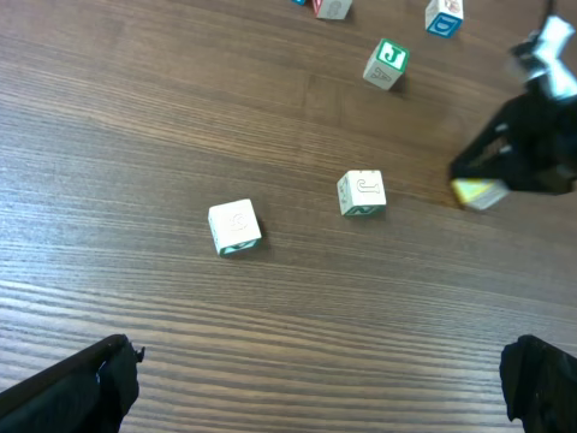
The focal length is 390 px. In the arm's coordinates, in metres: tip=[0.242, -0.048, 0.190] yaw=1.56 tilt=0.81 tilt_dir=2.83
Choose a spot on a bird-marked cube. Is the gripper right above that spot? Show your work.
Bird-marked cube: at (386, 67)
Where the gripper would land: (240, 346)
Gap right in the picture: about 0.113 m
Gap up in the picture: about 0.249 m
Picture right, in the arm's axes = (cos(yaw), sin(yaw)) = (cos(1.56), sin(1.56)) = (0.011, 1.000)
Picture up, in the arm's axes = (-sin(yaw), cos(yaw)) = (-1.000, 0.011)
Move = gap right * picture right + gap up * picture up = 0.113 * (0.011, 1.000) + 0.249 * (-1.000, 0.011) = (-0.248, 0.116) m
New position = tip + move = (0.242, -0.048) + (-0.248, 0.116) = (-0.006, 0.068) m
Length of the move = sqrt((-0.248)^2 + 0.116^2) = 0.274 m
Lined up (within 0.02 m)? 0.274 >= 0.02, so no
